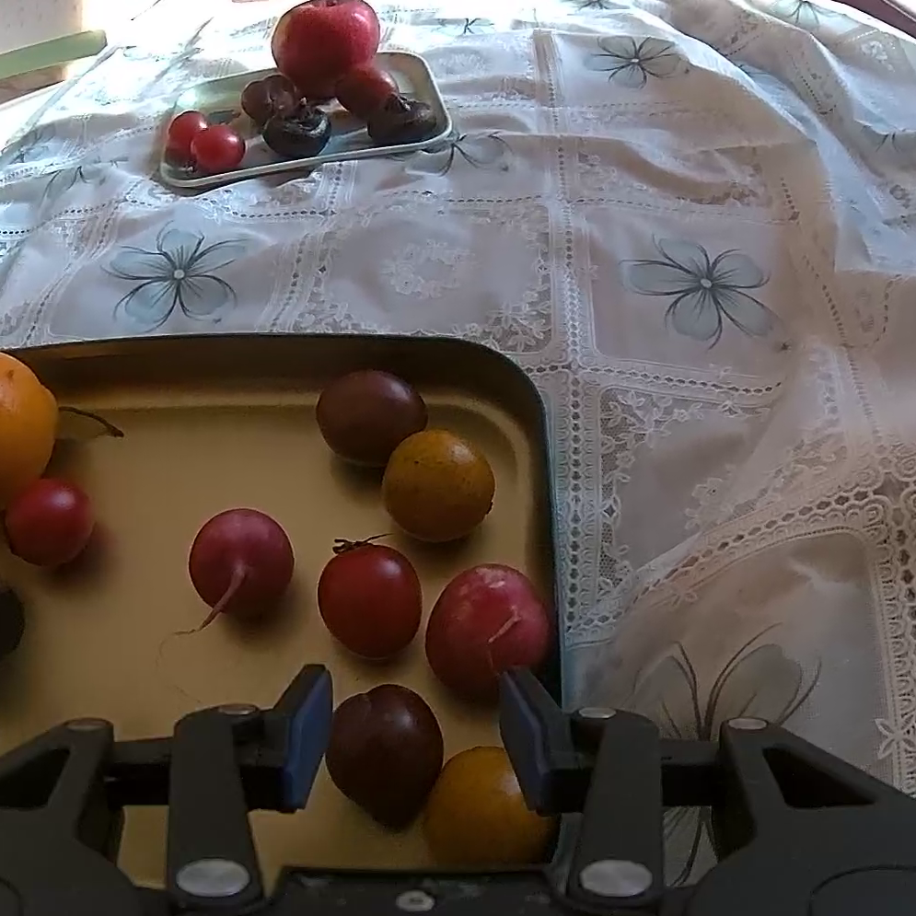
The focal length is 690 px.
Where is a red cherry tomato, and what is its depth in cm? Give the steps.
Position in the image: (370, 601)
Endpoints: (345, 649), (394, 550)
Size in the image = sqrt((394 - 345)^2 + (649 - 550)^2) = 110 px
Real size: about 3.5 cm
Distance = focal length * real size / size in the image = 690 * 3.5 / 110 = 22.0 cm
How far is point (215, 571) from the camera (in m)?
0.212
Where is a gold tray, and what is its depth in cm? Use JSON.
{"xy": [237, 454], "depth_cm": 26.8}
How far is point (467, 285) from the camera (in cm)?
30.2
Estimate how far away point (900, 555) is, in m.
0.136
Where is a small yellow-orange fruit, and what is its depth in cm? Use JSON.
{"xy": [481, 808], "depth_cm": 17.0}
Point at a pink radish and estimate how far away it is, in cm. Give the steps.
Position in the image: (485, 629)
Endpoints: (432, 671), (536, 590)
Size in the image = sqrt((536 - 432)^2 + (671 - 590)^2) = 132 px
Real size: about 3.9 cm
Distance = focal length * real size / size in the image = 690 * 3.9 / 132 = 20.4 cm
